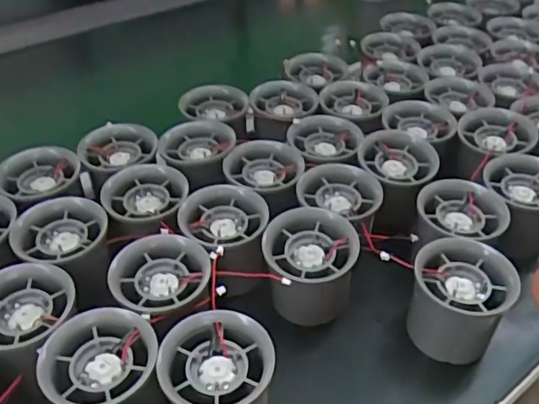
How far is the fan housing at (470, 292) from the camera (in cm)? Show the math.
Endpoints: (463, 237), (463, 364)
True size ≈ 7.5 cm
Size in the image = 364 - 237 = 127 px
Focal length ≈ 550 px
Depth = focal length * true size / size in the image = 550 * 7.5 / 127 = 32.5 cm
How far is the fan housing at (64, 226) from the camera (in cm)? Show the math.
Endpoints: (8, 241), (107, 218)
True size ≈ 6.2 cm
Size in the image = sqrt((107 - 8)^2 + (241 - 218)^2) = 102 px
Depth = focal length * true size / size in the image = 550 * 6.2 / 102 = 33.4 cm
